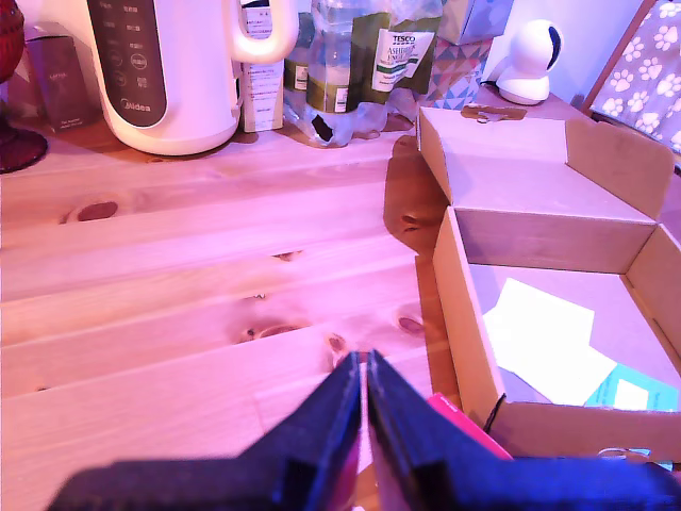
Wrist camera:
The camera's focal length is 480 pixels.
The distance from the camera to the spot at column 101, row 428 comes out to 12.2 inches.
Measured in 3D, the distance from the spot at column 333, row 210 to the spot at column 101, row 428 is 11.5 inches.
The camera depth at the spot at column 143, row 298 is 15.5 inches.
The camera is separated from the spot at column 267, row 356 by 14.2 inches.
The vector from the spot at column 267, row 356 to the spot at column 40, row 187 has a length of 12.4 inches.
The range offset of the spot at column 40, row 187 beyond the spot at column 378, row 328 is 3.9 inches.
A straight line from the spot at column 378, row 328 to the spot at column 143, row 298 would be 7.6 inches long.
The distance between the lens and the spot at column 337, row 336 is 15.0 inches.
